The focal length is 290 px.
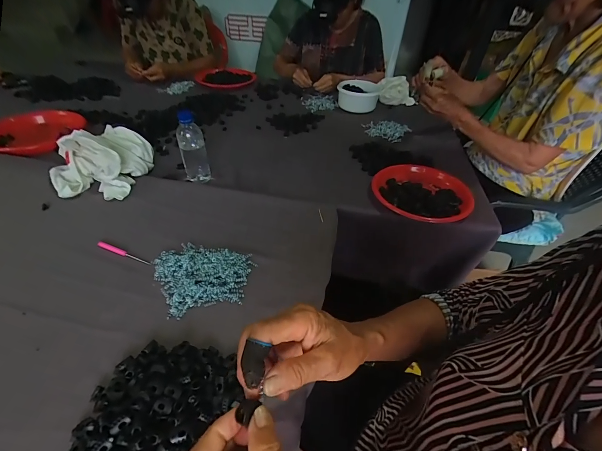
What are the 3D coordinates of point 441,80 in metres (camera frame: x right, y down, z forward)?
(0.367, -0.378, 0.766)

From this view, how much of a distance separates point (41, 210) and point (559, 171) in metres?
1.21

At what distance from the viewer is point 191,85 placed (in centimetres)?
132.5

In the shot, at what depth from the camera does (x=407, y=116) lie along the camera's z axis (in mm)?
1151

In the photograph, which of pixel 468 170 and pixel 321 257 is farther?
pixel 468 170

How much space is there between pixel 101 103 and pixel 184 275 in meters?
0.96

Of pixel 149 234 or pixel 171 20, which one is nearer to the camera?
pixel 149 234

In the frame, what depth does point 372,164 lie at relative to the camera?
868 millimetres

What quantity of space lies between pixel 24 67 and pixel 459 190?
5.733ft

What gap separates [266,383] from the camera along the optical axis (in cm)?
22.3

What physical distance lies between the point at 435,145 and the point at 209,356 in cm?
86.2

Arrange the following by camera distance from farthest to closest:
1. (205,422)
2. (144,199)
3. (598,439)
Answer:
(144,199), (205,422), (598,439)

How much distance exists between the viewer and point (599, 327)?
0.18m

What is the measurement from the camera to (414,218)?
641mm

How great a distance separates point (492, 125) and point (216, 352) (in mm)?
942

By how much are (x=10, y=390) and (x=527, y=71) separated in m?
1.17

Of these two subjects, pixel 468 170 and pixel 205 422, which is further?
pixel 468 170

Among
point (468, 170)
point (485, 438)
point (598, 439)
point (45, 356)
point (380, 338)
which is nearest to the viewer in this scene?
point (598, 439)

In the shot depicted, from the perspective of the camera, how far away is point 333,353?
0.777 ft

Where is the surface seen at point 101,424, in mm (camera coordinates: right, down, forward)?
(-224, 224, 331)

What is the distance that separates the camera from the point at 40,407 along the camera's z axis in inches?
14.20

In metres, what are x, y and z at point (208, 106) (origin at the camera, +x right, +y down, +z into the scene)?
(-0.341, -0.437, 1.085)

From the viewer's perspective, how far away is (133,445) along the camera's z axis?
1.015 feet
